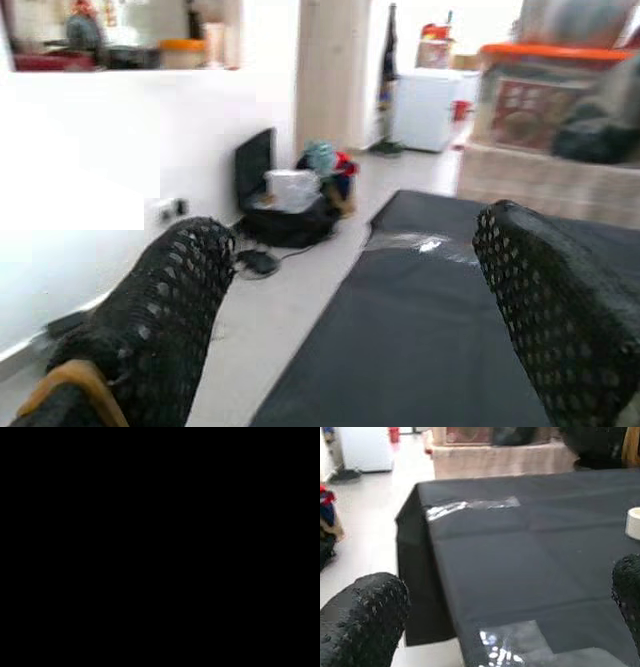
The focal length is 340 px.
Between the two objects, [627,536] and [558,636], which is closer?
[558,636]

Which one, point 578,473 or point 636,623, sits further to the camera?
point 578,473

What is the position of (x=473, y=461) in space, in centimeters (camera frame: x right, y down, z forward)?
(-2.1, -28.8, 115.8)

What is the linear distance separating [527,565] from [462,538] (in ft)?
0.37

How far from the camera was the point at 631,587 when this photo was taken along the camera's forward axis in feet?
0.29

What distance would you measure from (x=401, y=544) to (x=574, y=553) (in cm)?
45.8

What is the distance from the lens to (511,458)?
1175mm

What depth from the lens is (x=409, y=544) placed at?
0.76m

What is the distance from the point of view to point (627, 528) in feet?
1.60

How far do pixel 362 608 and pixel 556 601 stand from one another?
0.943 ft

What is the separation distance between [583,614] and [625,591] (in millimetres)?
241

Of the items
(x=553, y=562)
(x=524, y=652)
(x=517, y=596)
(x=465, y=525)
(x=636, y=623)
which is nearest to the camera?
(x=636, y=623)

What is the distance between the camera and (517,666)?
0.26m

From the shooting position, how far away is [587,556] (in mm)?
428

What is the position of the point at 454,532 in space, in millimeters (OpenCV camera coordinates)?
(-37, -20, 496)

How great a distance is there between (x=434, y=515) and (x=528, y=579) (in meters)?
0.23

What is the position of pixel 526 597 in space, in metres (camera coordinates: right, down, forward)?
(0.047, 0.051, 0.346)

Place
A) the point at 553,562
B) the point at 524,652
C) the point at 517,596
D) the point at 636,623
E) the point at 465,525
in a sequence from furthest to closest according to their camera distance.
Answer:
the point at 465,525 → the point at 553,562 → the point at 517,596 → the point at 524,652 → the point at 636,623

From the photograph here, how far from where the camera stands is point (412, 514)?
710 mm

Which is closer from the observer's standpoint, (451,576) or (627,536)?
(451,576)

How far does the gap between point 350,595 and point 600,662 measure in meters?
0.23

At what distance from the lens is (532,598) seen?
1.131 ft

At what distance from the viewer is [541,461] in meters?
1.19
